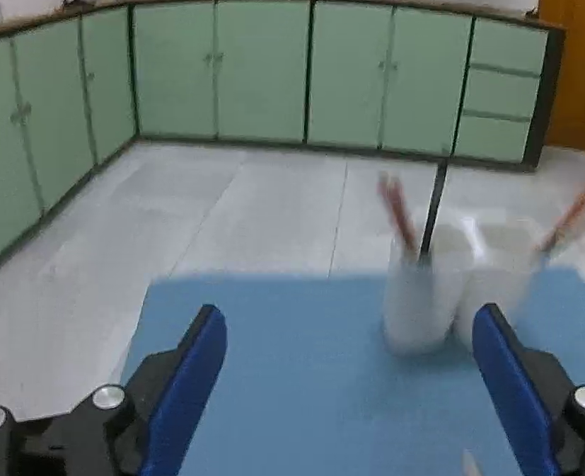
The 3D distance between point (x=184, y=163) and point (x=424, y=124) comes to 1.17 m.
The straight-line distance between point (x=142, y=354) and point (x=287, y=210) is 1.30 m.
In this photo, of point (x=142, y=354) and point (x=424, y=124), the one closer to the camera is point (x=142, y=354).
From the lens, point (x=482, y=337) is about 0.11 m away.
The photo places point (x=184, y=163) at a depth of 2.05 m.
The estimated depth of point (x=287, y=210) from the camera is 1.69 m.
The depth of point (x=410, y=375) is 0.40 m.
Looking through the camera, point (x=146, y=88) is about 2.11 m away.
